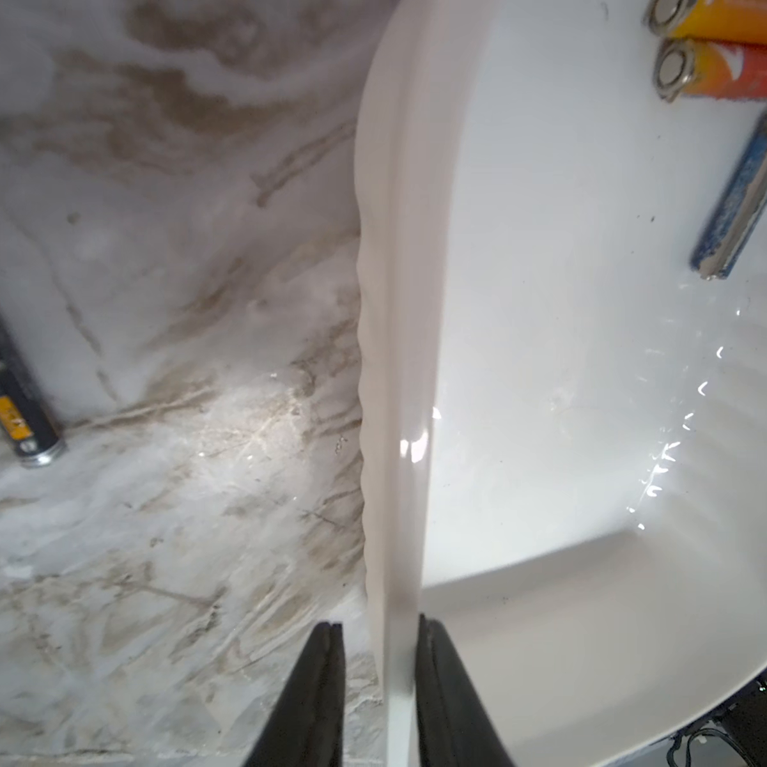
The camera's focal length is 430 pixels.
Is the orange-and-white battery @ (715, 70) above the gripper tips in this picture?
yes
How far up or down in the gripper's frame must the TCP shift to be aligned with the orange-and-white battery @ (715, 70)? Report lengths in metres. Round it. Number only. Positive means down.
-0.11
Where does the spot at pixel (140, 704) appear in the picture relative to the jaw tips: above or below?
below
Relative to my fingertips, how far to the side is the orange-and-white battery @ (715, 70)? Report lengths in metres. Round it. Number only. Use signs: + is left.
-0.08
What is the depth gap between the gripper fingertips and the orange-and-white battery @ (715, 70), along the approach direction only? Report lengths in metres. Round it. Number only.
0.06
